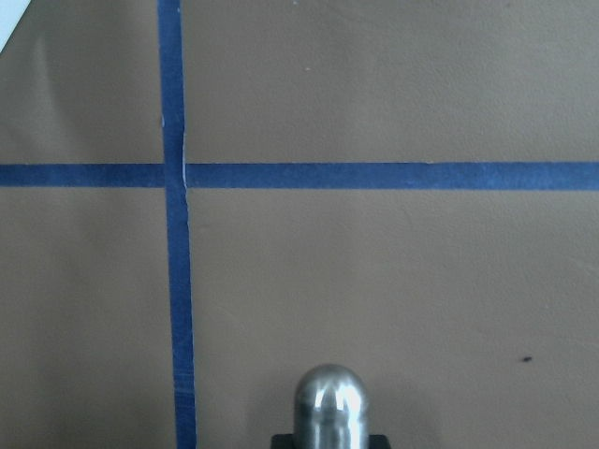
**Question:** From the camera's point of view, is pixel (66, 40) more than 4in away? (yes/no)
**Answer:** yes

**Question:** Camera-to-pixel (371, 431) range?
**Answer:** 6.9in

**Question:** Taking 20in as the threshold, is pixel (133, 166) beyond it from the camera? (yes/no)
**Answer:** no

